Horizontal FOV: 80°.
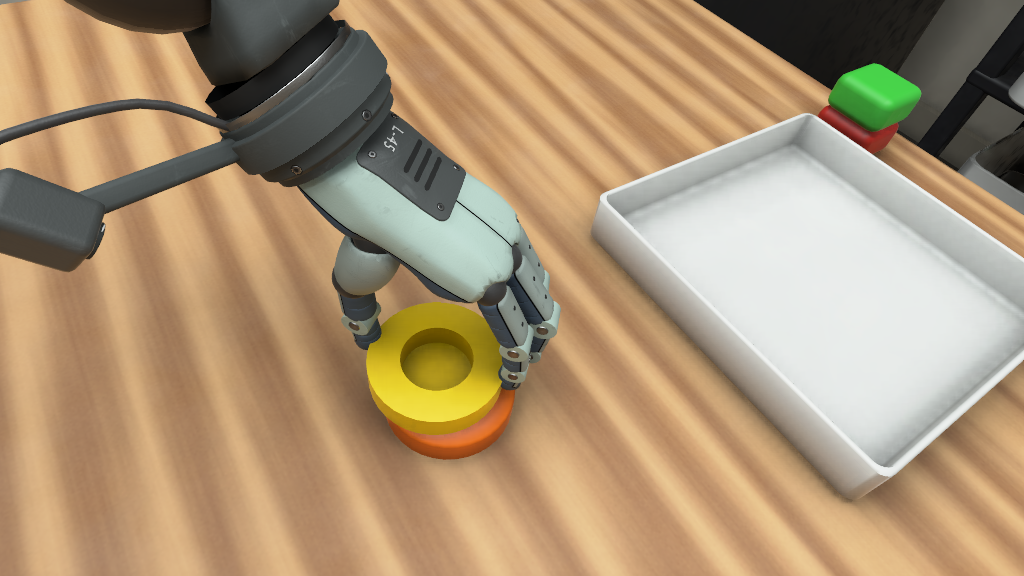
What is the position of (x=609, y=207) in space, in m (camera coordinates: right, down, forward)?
(0.061, -0.051, 0.384)

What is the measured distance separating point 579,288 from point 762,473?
0.481 ft

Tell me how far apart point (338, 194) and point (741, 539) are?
0.244 m

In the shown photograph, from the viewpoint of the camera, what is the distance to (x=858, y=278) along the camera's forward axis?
41.3 cm

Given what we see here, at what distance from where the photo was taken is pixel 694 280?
39.5 cm

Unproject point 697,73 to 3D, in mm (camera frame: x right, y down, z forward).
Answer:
(173, -200, 569)

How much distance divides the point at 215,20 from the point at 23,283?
0.256 m

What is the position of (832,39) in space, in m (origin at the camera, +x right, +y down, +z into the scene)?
(0.681, -0.528, 1.297)

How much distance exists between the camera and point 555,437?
318mm

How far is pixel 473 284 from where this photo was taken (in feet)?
0.771

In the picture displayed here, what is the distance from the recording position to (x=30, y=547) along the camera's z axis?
0.851ft

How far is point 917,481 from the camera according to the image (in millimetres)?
325

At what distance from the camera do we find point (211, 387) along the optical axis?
31.5 cm

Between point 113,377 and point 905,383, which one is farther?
point 905,383

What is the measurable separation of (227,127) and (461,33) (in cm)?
41.3

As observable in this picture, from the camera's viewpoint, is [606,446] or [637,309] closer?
[606,446]

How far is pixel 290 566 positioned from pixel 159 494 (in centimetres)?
7.1

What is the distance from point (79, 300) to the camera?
339 millimetres

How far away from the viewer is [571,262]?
1.308ft

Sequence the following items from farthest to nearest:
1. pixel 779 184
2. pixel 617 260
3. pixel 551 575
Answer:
pixel 779 184 → pixel 617 260 → pixel 551 575

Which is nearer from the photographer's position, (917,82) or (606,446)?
(606,446)

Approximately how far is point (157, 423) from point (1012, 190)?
136.2cm

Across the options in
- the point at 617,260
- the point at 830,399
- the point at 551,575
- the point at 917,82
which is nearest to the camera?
the point at 551,575
